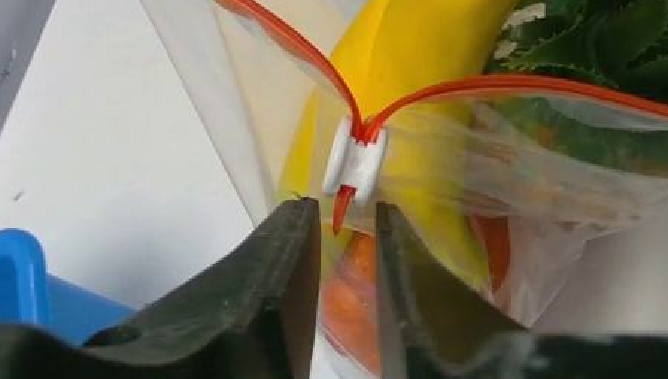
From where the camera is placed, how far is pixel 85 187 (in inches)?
22.58

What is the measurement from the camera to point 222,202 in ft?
1.59

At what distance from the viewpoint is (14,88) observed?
0.70 meters

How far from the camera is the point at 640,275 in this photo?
325 millimetres

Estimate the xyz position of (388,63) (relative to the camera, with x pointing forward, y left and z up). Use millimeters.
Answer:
(153, -13, 30)

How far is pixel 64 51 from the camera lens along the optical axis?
0.66 meters

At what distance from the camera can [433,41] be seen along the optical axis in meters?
0.15

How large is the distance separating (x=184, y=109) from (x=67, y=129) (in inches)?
5.70

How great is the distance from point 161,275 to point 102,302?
6.0cm

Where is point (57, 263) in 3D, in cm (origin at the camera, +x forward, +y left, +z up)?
(56.2, 23.3, -6.1)

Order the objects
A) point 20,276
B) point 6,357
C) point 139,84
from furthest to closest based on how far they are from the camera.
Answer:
point 139,84, point 20,276, point 6,357

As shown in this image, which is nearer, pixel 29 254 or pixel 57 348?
pixel 57 348

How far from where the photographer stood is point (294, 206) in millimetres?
136

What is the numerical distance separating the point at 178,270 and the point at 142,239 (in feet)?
0.16

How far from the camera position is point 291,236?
0.384 feet

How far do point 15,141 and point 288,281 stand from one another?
0.64 m

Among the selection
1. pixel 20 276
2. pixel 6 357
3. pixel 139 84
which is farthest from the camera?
pixel 139 84

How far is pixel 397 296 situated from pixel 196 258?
0.41 m

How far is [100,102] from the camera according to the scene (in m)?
0.60

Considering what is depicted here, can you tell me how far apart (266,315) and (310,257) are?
44 mm

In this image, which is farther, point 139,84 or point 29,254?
point 139,84

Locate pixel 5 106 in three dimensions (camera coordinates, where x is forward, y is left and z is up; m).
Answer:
(0.692, 0.346, 0.088)
